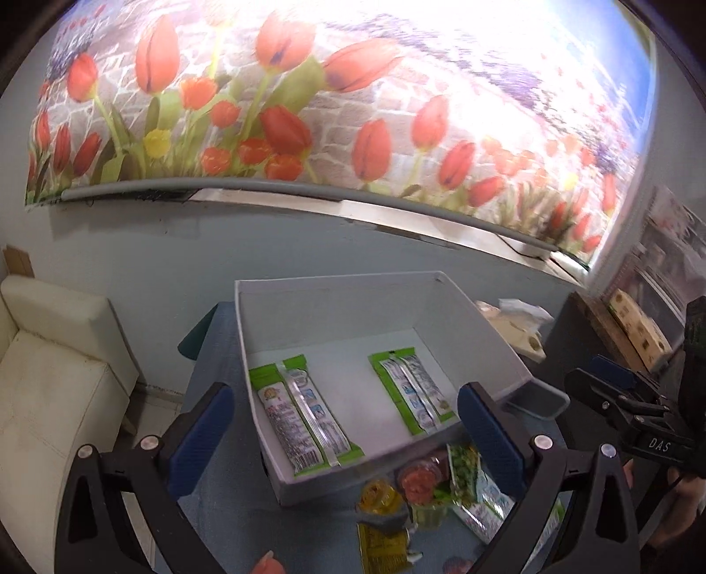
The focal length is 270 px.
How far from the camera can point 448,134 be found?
34.2 centimetres

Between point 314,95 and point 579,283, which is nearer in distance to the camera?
point 314,95

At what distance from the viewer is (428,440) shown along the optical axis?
0.200m

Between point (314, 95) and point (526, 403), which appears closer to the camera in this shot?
point (314, 95)

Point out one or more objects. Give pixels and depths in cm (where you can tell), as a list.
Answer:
- white cardboard box (336,305): 34.3 cm
- white cushioned seat (49,375)
- blue-grey table (225,512): 18.4 cm

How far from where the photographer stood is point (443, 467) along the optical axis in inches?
9.63

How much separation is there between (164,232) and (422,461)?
54.9 centimetres

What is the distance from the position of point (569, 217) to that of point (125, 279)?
1.063 meters

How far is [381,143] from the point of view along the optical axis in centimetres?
34.7

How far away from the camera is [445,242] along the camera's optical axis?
482mm

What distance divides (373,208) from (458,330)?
287 millimetres

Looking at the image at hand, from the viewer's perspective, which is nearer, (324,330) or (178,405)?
(324,330)

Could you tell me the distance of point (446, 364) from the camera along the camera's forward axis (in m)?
0.388

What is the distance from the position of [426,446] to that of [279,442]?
0.148 meters

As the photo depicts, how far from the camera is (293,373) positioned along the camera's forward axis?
317 millimetres

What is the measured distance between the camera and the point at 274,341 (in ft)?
1.123

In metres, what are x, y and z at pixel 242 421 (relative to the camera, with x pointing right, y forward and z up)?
(-0.119, 0.269, -0.131)

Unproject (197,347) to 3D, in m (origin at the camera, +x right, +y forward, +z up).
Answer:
(-0.317, 0.506, -0.090)
